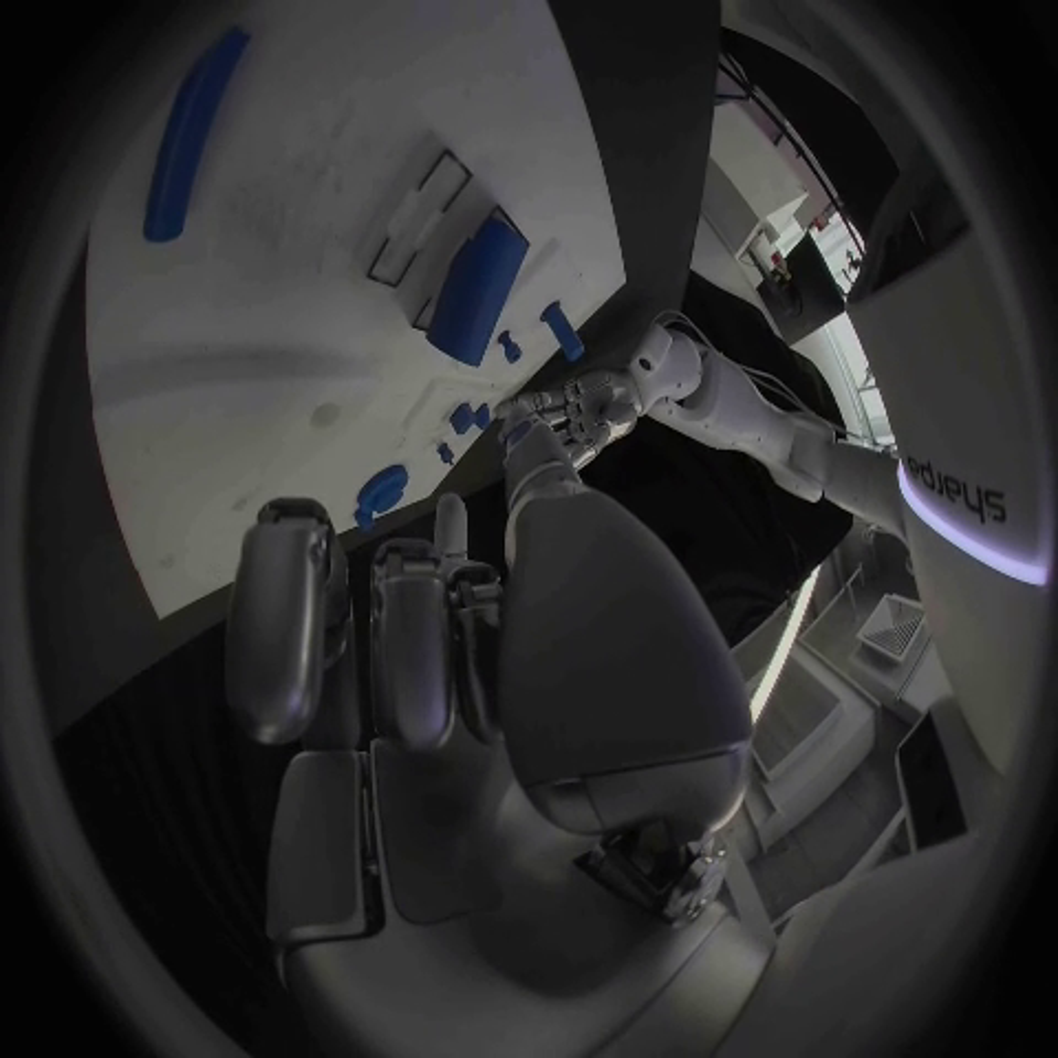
How far from the camera would you say the block at column 474, row 289 is, in cm? Answer in JSON. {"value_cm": 12.3}
What does the block at column 474, row 289 measure lengthwise, in cm? Answer in JSON. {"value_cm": 6.5}
